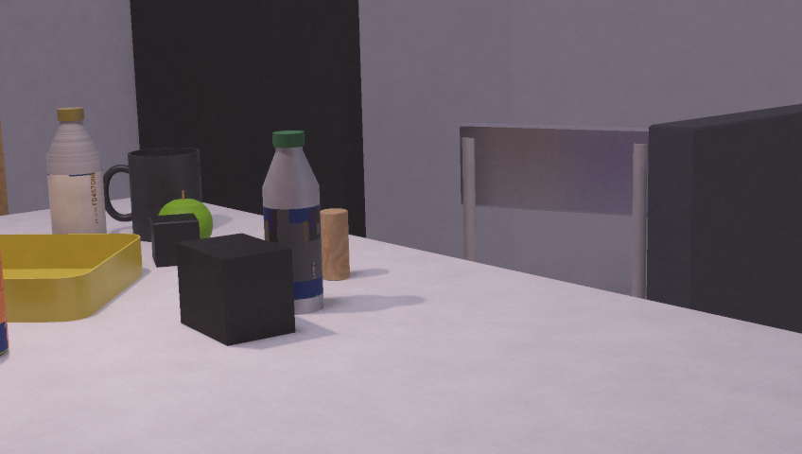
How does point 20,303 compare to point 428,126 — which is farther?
point 428,126

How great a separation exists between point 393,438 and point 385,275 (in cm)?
49.2

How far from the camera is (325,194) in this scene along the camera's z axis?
2.480m

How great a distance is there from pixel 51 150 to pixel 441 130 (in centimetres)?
347.4

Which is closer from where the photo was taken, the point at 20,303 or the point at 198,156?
the point at 20,303

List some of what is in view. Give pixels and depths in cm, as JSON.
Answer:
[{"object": "mug", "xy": [155, 183], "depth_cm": 152.9}]

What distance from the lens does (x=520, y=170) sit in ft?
8.592

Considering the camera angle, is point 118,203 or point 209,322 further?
point 118,203

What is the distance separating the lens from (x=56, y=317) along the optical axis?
1.174 m

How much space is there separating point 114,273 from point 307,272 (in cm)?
22.5

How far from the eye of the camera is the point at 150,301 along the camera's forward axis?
1247 millimetres

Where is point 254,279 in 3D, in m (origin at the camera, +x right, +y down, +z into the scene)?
(-0.129, 0.046, 1.086)

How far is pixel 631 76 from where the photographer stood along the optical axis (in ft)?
14.541

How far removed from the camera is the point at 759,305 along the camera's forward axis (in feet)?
7.602

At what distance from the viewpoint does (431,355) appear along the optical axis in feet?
3.409

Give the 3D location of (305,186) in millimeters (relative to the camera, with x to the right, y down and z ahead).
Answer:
(-90, -38, 1163)

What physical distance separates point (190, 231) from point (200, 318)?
0.298 metres

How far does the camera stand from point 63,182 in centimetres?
139.2
